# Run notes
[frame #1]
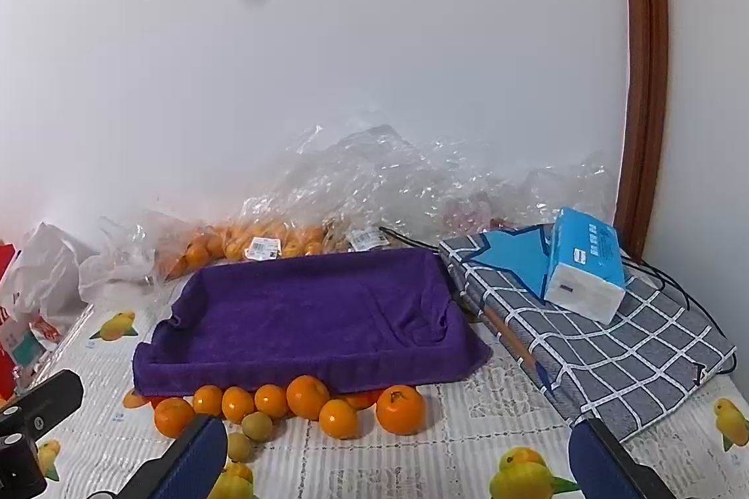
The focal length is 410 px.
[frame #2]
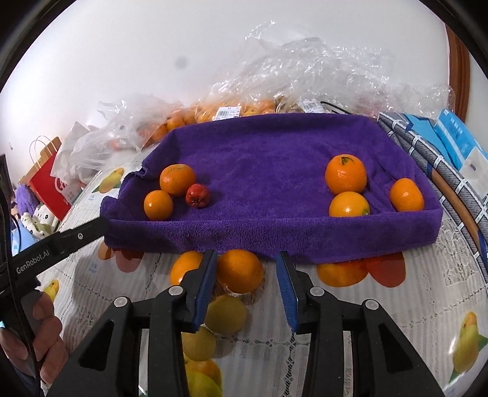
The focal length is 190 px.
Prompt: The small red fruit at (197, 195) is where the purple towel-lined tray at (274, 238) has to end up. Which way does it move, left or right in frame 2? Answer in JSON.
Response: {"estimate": "left"}

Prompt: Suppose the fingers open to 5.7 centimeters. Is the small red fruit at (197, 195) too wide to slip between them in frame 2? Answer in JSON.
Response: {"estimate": false}

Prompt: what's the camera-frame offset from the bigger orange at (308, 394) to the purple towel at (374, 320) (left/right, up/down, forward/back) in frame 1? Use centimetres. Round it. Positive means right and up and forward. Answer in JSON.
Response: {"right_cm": 5, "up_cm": 6, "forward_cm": 12}

